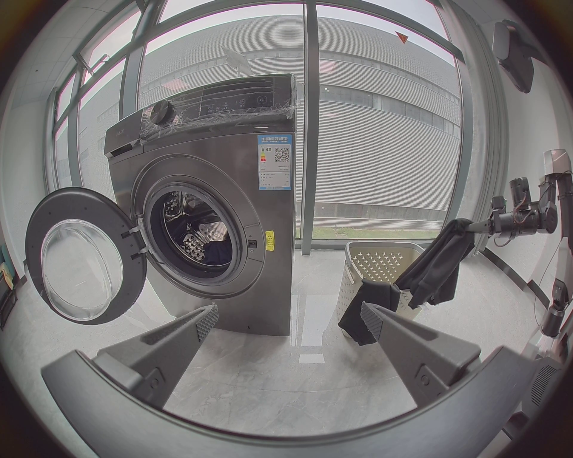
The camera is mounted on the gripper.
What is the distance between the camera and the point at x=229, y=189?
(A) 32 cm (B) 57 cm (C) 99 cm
(A)
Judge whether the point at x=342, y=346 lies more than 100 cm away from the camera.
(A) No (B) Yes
(A)
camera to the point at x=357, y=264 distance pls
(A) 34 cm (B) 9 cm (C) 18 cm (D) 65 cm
(D)
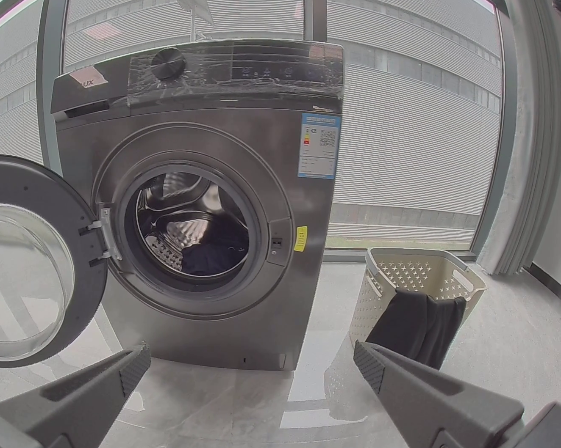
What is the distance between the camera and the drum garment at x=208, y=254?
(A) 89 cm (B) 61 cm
(B)
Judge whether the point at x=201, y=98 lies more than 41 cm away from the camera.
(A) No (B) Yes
(A)
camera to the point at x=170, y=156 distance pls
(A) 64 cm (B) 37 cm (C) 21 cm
(B)
